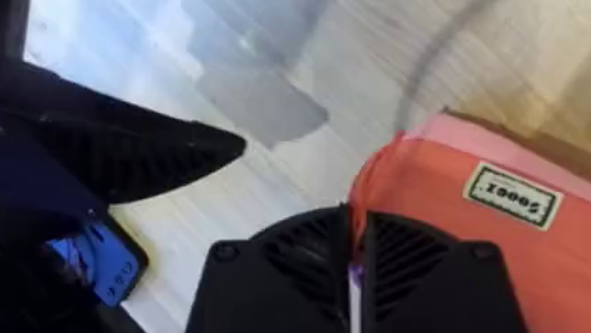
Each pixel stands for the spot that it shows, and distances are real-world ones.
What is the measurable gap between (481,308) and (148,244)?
332 millimetres

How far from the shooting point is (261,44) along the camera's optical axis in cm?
30.2

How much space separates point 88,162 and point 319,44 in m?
0.133

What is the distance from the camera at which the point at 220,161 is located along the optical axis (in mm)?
238

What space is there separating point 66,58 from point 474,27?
0.957 feet

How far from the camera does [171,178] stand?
235 mm

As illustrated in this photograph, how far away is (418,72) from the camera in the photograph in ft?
0.845

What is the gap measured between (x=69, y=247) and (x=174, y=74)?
19.6cm

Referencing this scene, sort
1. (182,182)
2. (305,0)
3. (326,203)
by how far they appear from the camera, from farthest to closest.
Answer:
1. (326,203)
2. (305,0)
3. (182,182)

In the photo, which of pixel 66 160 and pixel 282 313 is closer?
pixel 282 313

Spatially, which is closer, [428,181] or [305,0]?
[428,181]

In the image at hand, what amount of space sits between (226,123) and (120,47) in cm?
9.3

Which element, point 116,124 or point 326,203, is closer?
point 116,124

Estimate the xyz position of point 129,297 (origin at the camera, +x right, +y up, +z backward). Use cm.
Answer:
(-13.8, -10.9, -44.8)

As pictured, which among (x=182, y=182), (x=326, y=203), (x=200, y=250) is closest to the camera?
(x=182, y=182)

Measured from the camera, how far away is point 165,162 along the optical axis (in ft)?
0.753

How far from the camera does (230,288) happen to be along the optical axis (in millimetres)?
136

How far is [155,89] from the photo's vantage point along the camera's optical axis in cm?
35.6

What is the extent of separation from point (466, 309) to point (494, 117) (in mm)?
147

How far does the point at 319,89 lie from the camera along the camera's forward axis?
29.0cm

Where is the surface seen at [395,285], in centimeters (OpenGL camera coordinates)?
(2.7, -3.2, -13.7)

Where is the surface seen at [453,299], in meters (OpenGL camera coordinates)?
(0.039, -0.033, -0.125)

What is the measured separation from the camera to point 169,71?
34.4 centimetres
